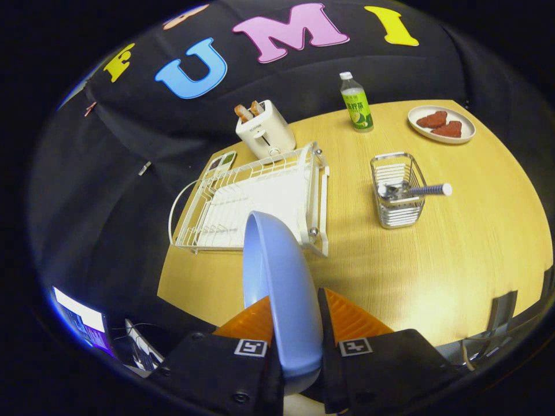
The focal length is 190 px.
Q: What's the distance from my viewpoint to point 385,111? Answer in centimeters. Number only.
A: 46.8
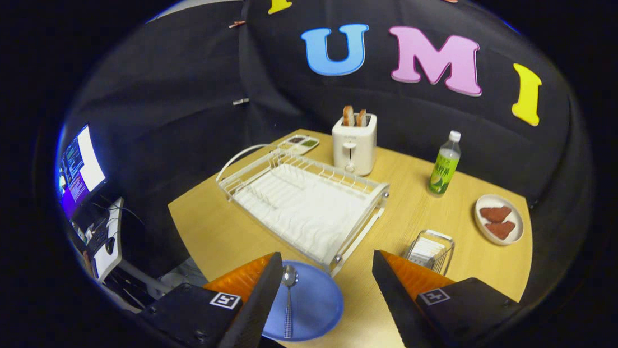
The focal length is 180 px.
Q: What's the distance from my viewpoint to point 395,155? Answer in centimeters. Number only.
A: 62.3
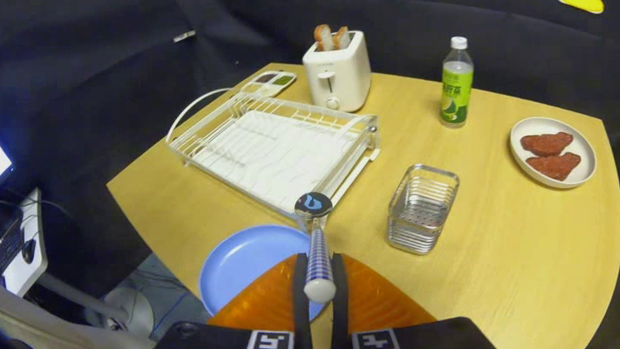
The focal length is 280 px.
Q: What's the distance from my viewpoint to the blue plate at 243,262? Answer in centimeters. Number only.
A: 39.4
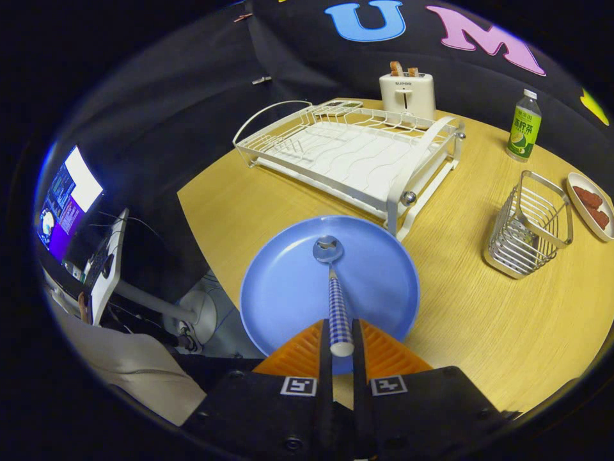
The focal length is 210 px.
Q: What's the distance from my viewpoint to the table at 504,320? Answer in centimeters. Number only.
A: 12.3
